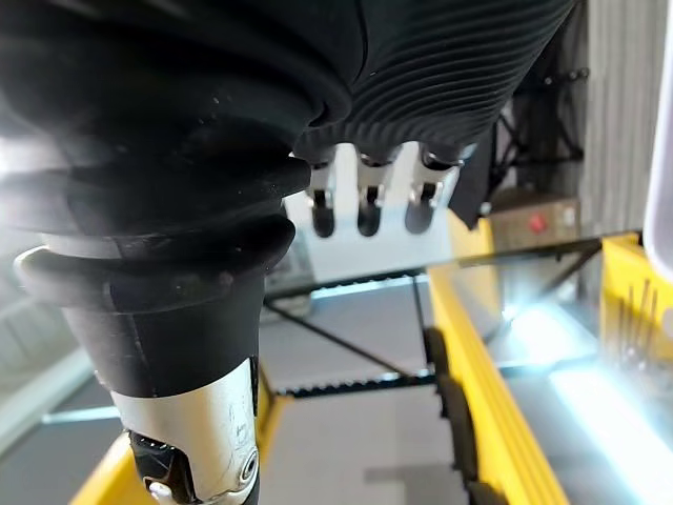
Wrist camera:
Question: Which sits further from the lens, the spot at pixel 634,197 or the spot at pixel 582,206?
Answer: the spot at pixel 582,206

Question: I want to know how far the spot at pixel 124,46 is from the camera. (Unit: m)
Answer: ~0.040 m

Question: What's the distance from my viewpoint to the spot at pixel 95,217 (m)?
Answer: ~0.051 m

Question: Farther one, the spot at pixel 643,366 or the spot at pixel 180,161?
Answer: the spot at pixel 643,366

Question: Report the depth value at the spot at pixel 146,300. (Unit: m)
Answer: ~0.061 m

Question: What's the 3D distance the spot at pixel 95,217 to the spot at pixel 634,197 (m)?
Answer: ~1.465 m

